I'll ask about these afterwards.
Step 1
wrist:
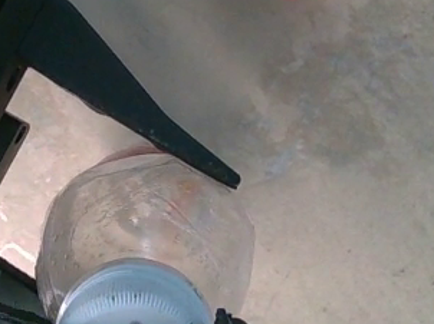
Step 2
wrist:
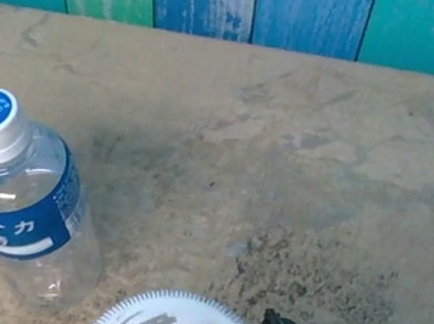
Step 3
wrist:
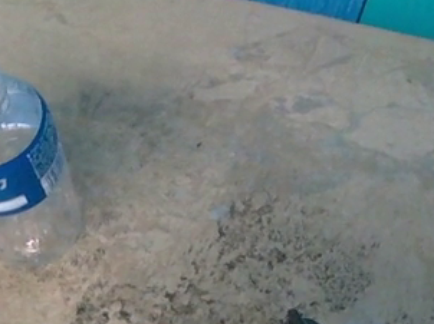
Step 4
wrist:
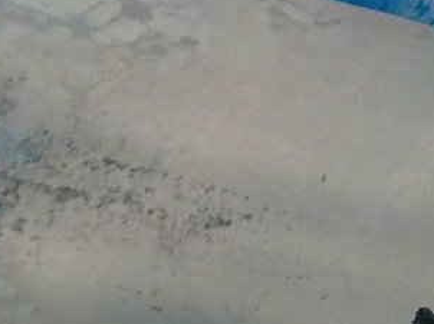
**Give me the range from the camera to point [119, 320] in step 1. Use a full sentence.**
Along the camera's viewing axis, point [119, 320] in step 1 is 89 mm out.

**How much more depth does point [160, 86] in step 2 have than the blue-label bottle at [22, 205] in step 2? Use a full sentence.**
Along the optical axis, point [160, 86] in step 2 is offset behind the blue-label bottle at [22, 205] in step 2 by 221 mm.

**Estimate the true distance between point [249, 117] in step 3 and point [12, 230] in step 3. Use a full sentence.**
Point [249, 117] in step 3 and point [12, 230] in step 3 sit about 200 mm from each other.

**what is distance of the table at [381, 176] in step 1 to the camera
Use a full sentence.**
From the lens, the table at [381, 176] in step 1 is about 368 mm away.

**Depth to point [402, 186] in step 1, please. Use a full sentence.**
Point [402, 186] in step 1 sits 370 mm from the camera.

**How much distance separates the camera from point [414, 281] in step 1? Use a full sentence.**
Point [414, 281] in step 1 appears at a camera distance of 370 mm.

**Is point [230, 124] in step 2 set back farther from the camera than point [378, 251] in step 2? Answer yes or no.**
yes

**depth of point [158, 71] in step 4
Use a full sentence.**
Looking through the camera, point [158, 71] in step 4 is about 377 mm away.

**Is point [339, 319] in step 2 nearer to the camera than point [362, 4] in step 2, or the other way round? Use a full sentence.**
Of point [339, 319] in step 2 and point [362, 4] in step 2, the one nearer the lens is point [339, 319] in step 2.

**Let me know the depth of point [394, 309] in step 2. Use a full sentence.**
Measured from the camera, point [394, 309] in step 2 is 368 mm away.

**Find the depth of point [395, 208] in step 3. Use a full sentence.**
The depth of point [395, 208] in step 3 is 394 mm.

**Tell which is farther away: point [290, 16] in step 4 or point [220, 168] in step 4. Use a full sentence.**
Between point [290, 16] in step 4 and point [220, 168] in step 4, the greater distance from the camera belongs to point [290, 16] in step 4.

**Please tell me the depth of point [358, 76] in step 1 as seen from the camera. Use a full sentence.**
Point [358, 76] in step 1 sits 367 mm from the camera.

